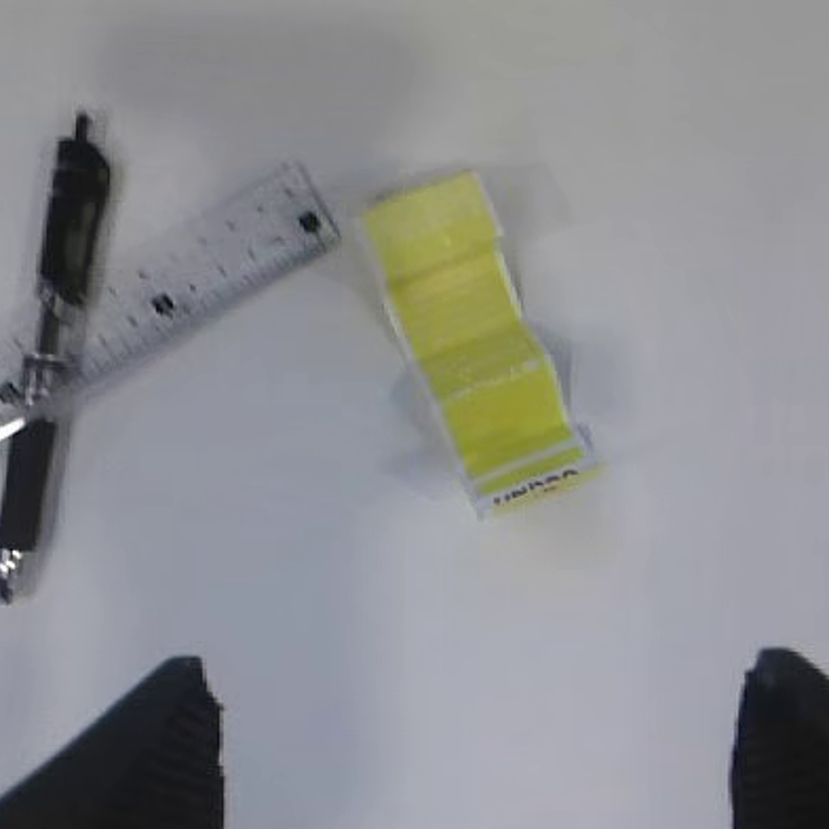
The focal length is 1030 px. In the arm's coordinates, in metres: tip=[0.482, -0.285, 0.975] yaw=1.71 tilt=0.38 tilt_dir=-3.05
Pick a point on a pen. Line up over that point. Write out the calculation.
Pen: pixel (43, 349)
Going straight down, the gripper lands at: (448, 525)
Error right in the picture ≈ -0.117 m
Error up in the picture ≈ 0.053 m
Picture right, in the arm's axes = (cos(yaw), sin(yaw)) = (cos(1.71), sin(1.71)) = (-0.139, 0.990)
Picture up, in the arm's axes = (-sin(yaw), cos(yaw)) = (-0.990, -0.139)
Move = error right * picture right + error up * picture up = -0.117 * (-0.139, 0.990) + 0.053 * (-0.990, -0.139) = (-0.036, -0.123) m
Goal = tip + move = (0.482, -0.285) + (-0.036, -0.123) = (0.446, -0.408) m
Length of the move = sqrt((-0.036)^2 + (-0.123)^2) = 0.128 m
Lined up to begin with (within 0.02 m)? 0.128 >= 0.02, so no
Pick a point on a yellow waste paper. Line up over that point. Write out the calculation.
Yellow waste paper: pixel (473, 374)
Going straight down, the gripper lands at: (448, 525)
Error right in the picture ≈ 0.007 m
Error up in the picture ≈ 0.045 m
Picture right, in the arm's axes = (cos(yaw), sin(yaw)) = (cos(1.71), sin(1.71)) = (-0.139, 0.990)
Picture up, in the arm's axes = (-sin(yaw), cos(yaw)) = (-0.990, -0.139)
Move = error right * picture right + error up * picture up = 0.007 * (-0.139, 0.990) + 0.045 * (-0.990, -0.139) = (-0.046, 0.001) m
Goal = tip + move = (0.482, -0.285) + (-0.046, 0.001) = (0.436, -0.284) m
Length of the move = sqrt((-0.046)^2 + 0.001^2) = 0.046 m
Lined up to begin with (within 0.02 m)? 0.046 >= 0.02, so no
